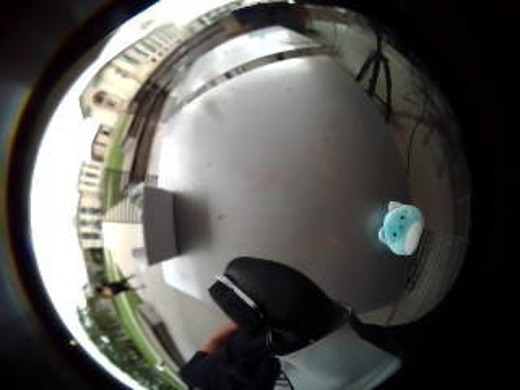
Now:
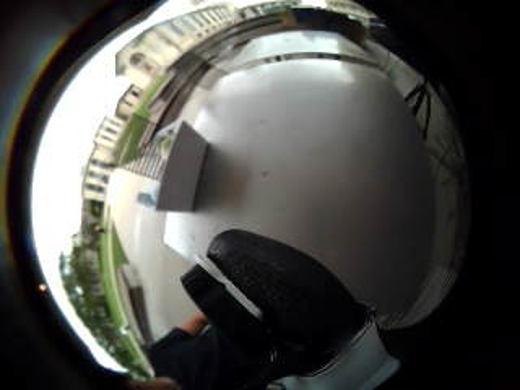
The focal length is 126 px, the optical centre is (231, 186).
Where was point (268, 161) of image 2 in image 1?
[221, 205]
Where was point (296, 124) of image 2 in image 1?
[237, 163]
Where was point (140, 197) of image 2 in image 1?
[134, 251]
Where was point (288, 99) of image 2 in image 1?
[228, 136]
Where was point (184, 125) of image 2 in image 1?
[147, 188]
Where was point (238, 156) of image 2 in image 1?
[198, 203]
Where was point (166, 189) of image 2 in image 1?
[151, 243]
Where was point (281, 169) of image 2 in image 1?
[232, 211]
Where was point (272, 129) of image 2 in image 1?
[218, 172]
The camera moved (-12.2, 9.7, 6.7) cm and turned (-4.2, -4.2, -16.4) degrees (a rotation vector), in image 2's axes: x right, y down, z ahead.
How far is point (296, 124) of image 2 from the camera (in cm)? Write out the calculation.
Same point in image 1: (237, 163)
Lens distortion: too large to triangulate
Depth by eye ≈ 32.8 cm
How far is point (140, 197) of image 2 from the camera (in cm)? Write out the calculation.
Same point in image 1: (134, 251)
Lens distortion: too large to triangulate
Depth by eye ≈ 48.3 cm
